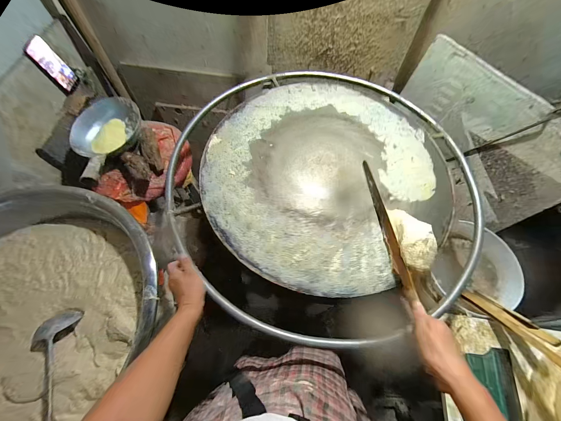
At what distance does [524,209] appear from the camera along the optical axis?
769 mm

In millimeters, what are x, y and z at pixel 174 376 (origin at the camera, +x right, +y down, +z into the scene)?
(-155, 243, 349)

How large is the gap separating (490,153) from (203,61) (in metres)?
1.07

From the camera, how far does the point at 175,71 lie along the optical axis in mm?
981

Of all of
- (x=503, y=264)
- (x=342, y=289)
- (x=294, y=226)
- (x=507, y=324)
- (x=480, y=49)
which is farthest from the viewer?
(x=480, y=49)

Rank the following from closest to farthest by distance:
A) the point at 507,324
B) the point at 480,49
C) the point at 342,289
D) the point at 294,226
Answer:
the point at 342,289, the point at 294,226, the point at 507,324, the point at 480,49

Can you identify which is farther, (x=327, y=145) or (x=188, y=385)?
(x=188, y=385)

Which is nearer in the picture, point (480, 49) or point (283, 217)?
point (283, 217)

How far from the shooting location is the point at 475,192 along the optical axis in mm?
632

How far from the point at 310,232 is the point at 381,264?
166mm

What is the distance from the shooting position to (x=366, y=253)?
0.52 m

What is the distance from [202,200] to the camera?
0.57 metres

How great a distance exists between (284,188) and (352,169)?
18.6 centimetres

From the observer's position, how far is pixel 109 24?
0.84 meters

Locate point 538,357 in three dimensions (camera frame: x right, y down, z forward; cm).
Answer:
(65.3, 37.3, 60.3)

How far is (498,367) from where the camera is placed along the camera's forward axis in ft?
1.94

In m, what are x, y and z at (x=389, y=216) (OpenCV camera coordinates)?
(0.237, 0.014, 0.519)

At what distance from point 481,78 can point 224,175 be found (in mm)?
820

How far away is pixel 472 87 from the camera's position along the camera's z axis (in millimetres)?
747

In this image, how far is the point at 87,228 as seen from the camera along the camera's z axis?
0.63 metres

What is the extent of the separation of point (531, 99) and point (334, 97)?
1.729ft

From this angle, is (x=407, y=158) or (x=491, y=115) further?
(x=491, y=115)

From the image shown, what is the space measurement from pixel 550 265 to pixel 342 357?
1.17 metres
